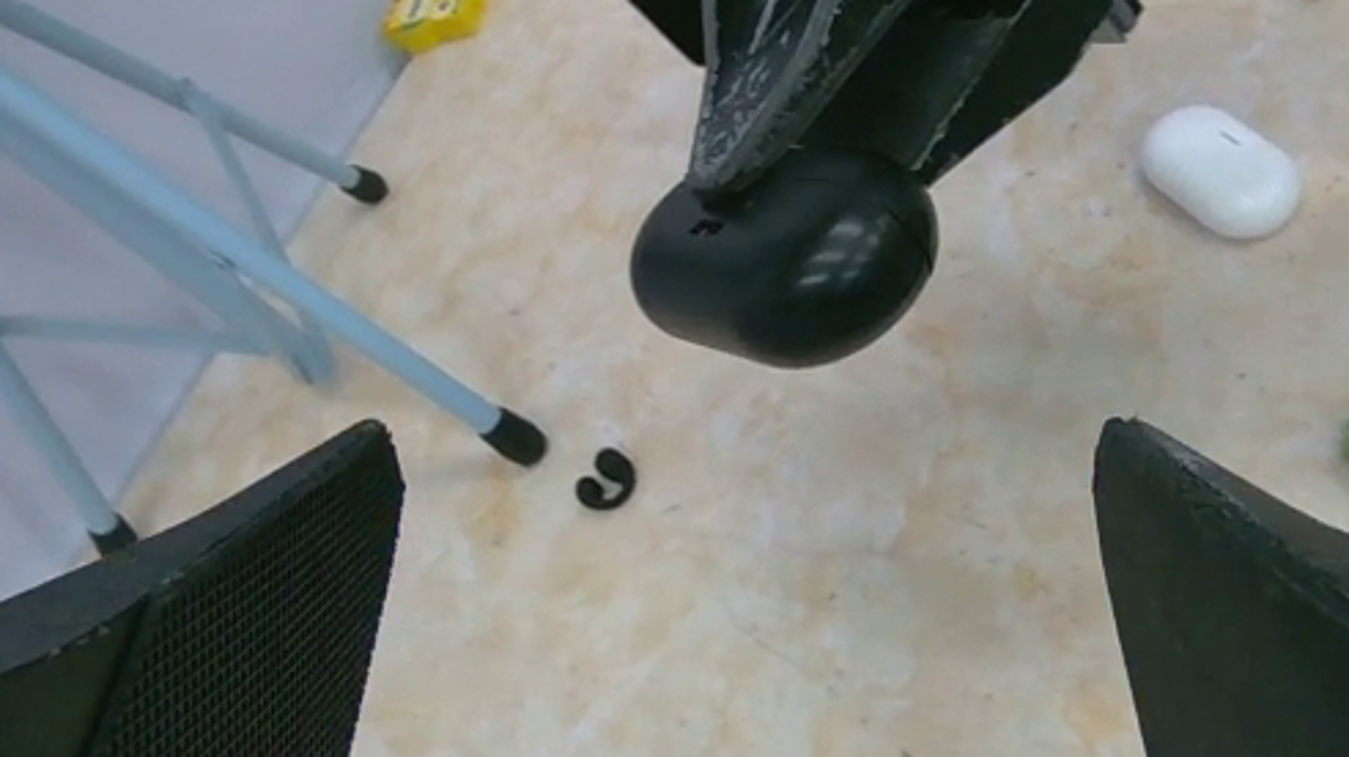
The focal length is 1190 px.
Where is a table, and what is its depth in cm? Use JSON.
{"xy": [884, 684], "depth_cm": 40.8}
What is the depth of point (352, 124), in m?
0.77
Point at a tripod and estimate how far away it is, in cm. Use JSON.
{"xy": [223, 259], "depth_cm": 46.0}
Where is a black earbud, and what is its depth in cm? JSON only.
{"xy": [610, 481], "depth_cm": 50.5}
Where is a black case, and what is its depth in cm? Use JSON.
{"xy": [785, 259], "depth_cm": 18.0}
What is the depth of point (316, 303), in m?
0.48
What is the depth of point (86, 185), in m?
0.50
